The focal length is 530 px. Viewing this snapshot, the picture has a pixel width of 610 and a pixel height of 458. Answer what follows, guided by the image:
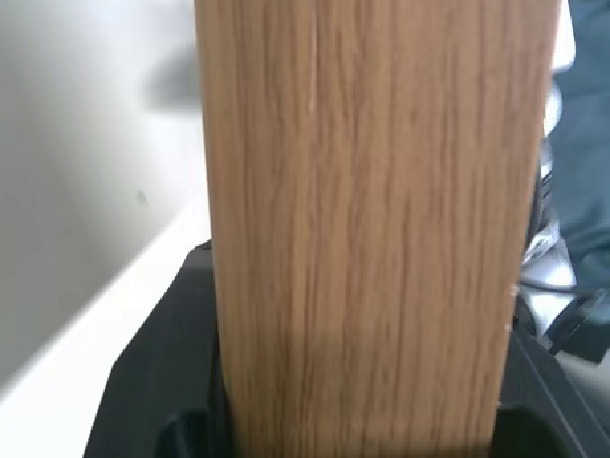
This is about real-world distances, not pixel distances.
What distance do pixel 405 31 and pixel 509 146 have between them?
0.60 inches

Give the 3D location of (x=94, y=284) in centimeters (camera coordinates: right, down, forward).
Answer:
(-8.5, 2.2, 20.8)

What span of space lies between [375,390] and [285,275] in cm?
1.6

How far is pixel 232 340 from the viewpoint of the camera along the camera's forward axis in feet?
0.186

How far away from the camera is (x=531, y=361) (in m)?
0.066

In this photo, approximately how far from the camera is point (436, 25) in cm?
4.7

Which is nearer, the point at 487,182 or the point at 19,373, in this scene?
the point at 487,182

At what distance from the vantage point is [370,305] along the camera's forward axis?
0.053 m

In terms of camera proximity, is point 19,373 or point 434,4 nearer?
point 434,4

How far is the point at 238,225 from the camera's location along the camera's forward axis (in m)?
0.052

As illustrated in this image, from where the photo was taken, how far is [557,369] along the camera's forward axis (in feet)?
0.216

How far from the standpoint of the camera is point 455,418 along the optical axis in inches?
2.28

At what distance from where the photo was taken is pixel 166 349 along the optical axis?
0.062 meters

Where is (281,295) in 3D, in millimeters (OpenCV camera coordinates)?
(-2, 7, 53)

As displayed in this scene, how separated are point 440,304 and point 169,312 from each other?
0.034 metres

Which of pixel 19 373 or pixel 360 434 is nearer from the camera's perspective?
pixel 360 434

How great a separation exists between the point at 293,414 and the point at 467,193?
0.029 meters

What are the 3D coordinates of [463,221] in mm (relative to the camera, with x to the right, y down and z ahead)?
(15, -1, 52)

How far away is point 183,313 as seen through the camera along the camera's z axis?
6.7 cm

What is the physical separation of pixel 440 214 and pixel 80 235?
0.604ft
